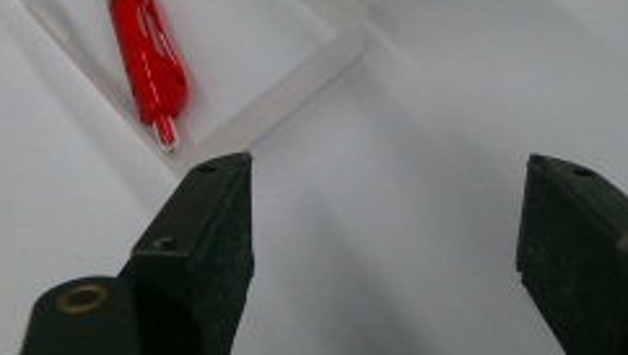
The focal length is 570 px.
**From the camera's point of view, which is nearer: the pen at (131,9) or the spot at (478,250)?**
the spot at (478,250)

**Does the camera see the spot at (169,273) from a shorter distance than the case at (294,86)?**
yes

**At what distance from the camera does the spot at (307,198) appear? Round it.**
approximately 16 centimeters

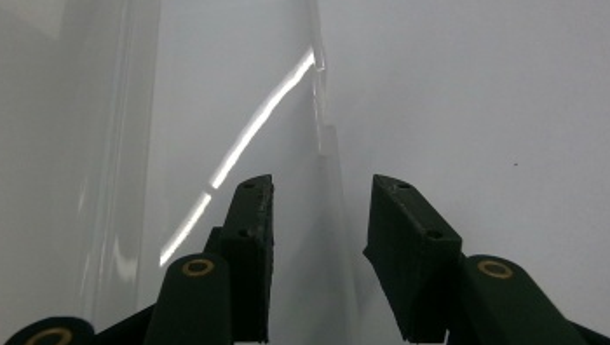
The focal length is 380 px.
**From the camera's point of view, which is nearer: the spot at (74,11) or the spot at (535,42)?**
the spot at (535,42)

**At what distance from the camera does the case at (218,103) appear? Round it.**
approximately 15 centimeters

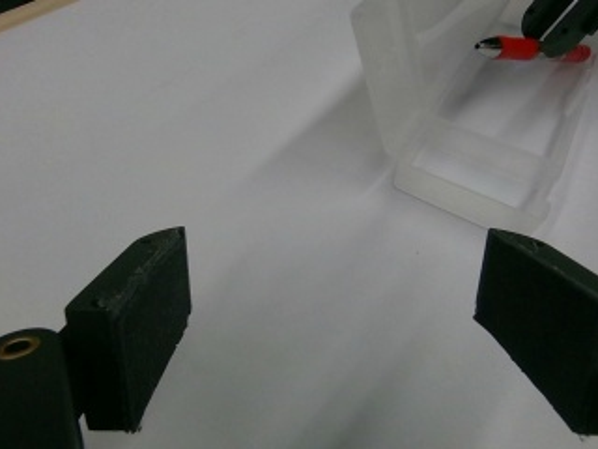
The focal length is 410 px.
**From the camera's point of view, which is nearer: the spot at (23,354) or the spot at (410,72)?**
the spot at (23,354)

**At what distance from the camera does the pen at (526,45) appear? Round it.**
approximately 23 centimeters

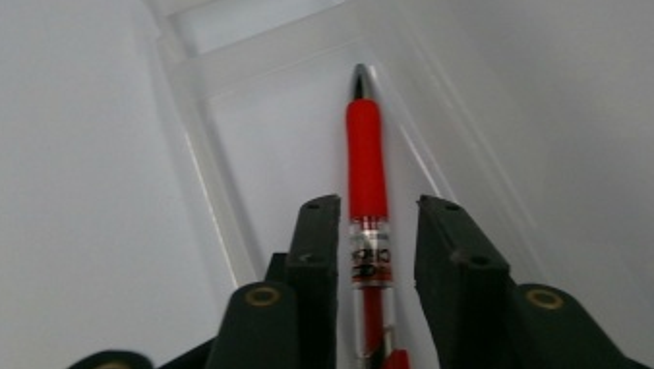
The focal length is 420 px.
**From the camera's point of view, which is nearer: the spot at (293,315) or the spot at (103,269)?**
the spot at (293,315)

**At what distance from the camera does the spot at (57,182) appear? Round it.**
approximately 14 centimeters

